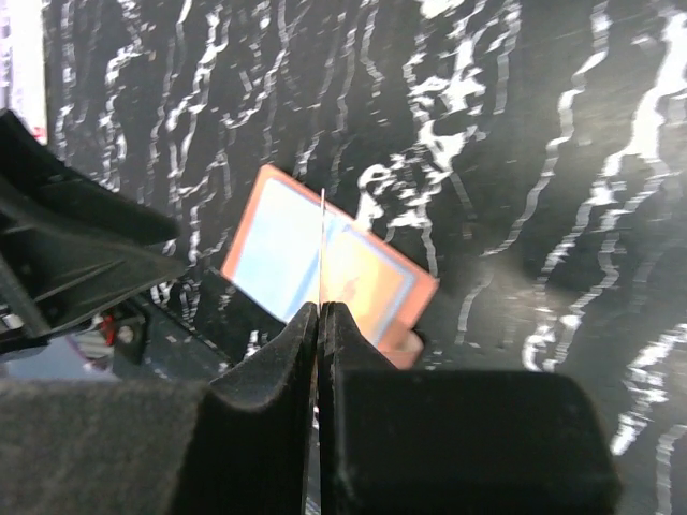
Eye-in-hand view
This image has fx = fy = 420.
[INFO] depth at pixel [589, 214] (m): 0.220
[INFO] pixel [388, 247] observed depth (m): 0.283
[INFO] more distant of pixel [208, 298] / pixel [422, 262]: pixel [208, 298]
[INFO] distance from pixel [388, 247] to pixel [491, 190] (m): 0.075
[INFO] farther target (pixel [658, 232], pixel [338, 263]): pixel [338, 263]
